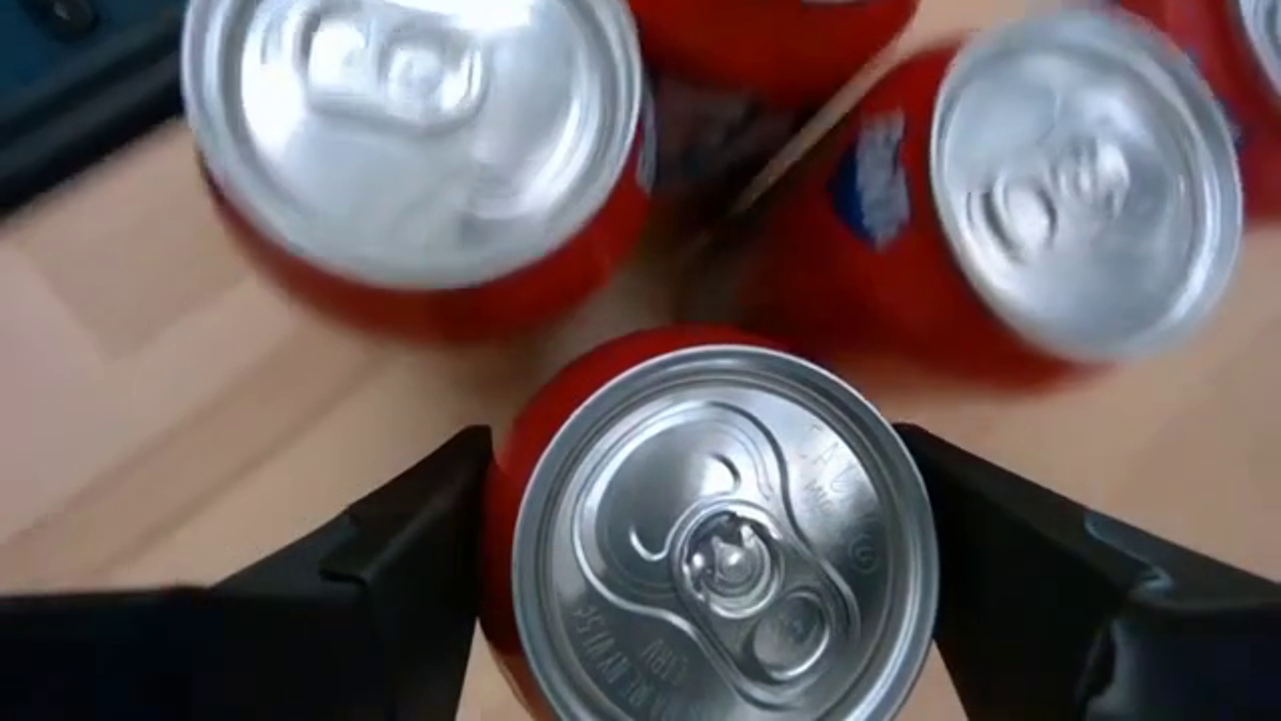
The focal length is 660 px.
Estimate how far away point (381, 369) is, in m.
0.191
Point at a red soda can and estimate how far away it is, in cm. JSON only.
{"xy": [1003, 233], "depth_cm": 9.2}
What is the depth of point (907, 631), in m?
0.081
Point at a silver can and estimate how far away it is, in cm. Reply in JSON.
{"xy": [1083, 157], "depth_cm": 9.6}
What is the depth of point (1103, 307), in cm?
9.4
